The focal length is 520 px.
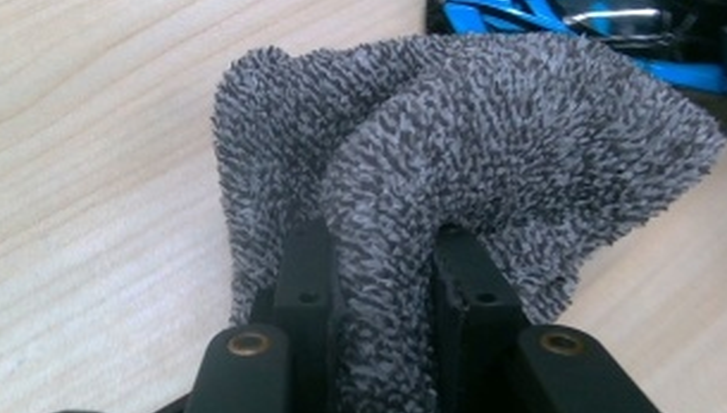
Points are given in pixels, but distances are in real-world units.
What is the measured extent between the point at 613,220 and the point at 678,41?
0.320ft

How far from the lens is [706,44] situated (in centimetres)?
16.3

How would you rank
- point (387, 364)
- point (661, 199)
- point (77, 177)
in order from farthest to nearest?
point (77, 177) → point (661, 199) → point (387, 364)

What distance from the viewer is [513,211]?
0.299 ft

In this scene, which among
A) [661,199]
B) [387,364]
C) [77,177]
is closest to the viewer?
[387,364]

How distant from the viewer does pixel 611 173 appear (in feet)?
0.30

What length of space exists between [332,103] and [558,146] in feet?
0.13

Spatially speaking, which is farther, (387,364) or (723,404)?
(723,404)

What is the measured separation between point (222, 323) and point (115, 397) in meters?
0.03

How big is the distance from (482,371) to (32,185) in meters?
0.14

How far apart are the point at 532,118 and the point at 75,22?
15.2cm

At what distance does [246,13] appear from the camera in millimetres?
176

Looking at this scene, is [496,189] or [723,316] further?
[723,316]

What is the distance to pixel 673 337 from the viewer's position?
0.533 ft

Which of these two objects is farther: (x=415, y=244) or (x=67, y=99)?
(x=67, y=99)

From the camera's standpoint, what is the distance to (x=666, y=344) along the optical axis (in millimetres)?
162

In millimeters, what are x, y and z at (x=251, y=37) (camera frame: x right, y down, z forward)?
(-38, -56, 173)

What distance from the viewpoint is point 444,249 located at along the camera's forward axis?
0.260 ft

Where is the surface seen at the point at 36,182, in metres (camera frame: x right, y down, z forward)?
(-0.097, -0.007, 0.147)

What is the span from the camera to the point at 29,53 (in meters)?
0.16

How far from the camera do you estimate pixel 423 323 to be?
0.249ft

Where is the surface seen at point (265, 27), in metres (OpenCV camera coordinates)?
(-0.033, -0.060, 0.175)
